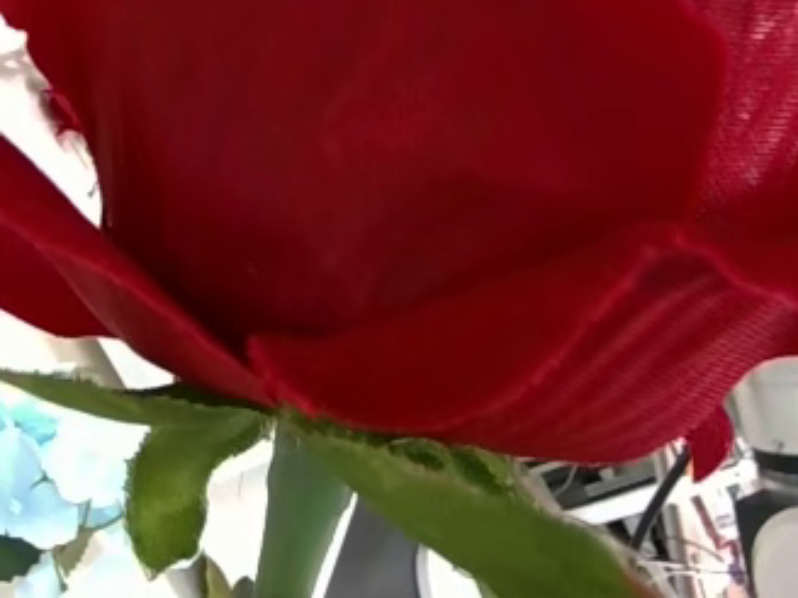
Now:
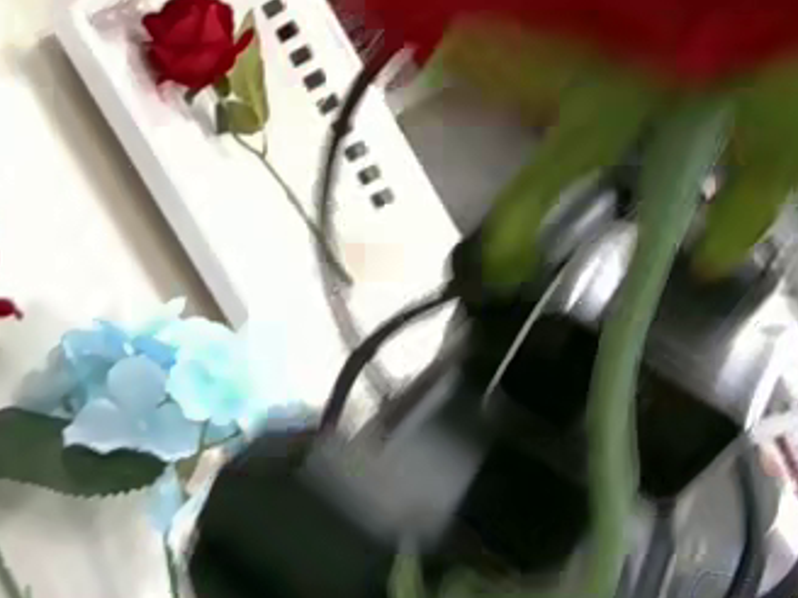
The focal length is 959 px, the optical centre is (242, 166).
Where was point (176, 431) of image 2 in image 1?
[52, 514]
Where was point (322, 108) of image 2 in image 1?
hidden
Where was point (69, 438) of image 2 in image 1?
out of view
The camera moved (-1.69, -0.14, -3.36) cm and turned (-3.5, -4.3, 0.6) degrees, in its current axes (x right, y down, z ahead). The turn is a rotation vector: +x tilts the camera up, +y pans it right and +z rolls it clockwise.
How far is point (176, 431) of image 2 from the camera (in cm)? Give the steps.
In image 1: (52, 514)
Lens distortion: small
With the camera's turn undone = (52, 514) rotated by (3.5, 4.3, -0.6) degrees = (132, 447)
Disparity in x = 132 − 176 = -44 px
Pixels from centre = 132 − 242 = -110 px
Depth = (focal length × move right − pixels from centre × move ahead) / disparity = (959 × (-1.69) − (-110) × (-3.36)) / (-44) = (-1620.71 − 369.6) / (-44) = -1990.31 / (-44) = 45.2 cm
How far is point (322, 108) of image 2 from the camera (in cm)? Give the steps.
In image 1: hidden, so can't triangulate
Depth ≈ 86.8 cm
